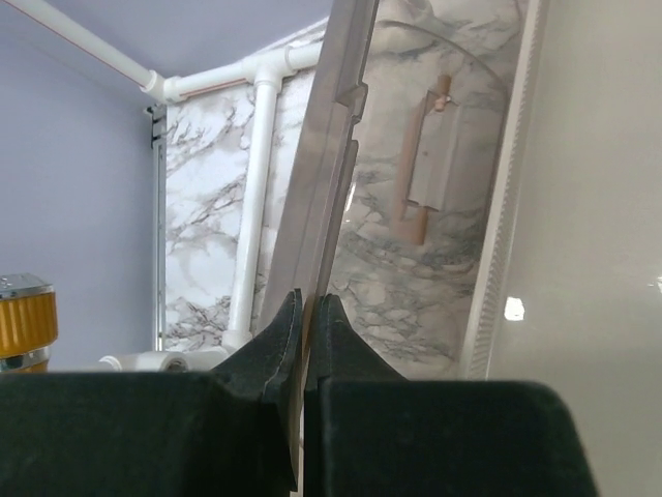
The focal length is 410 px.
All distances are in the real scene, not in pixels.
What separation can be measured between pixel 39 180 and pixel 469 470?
57.4 centimetres

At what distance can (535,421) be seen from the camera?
32 mm

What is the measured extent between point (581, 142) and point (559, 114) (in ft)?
0.100

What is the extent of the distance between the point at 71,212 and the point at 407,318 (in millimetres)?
424

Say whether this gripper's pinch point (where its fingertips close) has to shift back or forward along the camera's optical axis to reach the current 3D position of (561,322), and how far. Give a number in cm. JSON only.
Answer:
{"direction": "forward", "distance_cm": 12.7}

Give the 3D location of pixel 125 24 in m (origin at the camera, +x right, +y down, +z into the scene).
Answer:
(-0.247, -0.271, 0.475)

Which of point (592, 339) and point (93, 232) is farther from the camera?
point (93, 232)

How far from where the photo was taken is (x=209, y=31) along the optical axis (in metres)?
0.502

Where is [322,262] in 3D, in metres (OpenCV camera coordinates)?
(-0.004, 0.003, 0.144)

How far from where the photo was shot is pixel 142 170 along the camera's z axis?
0.607 m

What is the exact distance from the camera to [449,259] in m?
0.391

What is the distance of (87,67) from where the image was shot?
518 millimetres

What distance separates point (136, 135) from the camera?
2.007 ft

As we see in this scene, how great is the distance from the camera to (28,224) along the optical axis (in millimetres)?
448

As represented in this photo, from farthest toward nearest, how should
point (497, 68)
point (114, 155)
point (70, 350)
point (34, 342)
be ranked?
point (114, 155) → point (70, 350) → point (497, 68) → point (34, 342)

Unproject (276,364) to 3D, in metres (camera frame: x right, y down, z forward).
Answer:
(-0.012, 0.023, 0.083)

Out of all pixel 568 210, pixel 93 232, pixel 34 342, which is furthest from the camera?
pixel 93 232

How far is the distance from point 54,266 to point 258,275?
23.5 cm

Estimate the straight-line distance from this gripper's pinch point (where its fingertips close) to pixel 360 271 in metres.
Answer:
0.281

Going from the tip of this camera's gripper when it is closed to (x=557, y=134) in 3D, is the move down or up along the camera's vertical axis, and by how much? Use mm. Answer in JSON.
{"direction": "up", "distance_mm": 108}

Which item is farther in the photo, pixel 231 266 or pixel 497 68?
pixel 231 266

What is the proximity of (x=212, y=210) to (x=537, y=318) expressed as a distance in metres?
0.402

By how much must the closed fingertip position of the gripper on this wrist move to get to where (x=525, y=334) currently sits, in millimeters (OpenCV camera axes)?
(145, 40, 141)

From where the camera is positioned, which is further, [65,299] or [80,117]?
[80,117]

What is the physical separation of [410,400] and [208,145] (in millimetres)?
574

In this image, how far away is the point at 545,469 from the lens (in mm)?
29

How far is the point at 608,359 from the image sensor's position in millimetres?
253
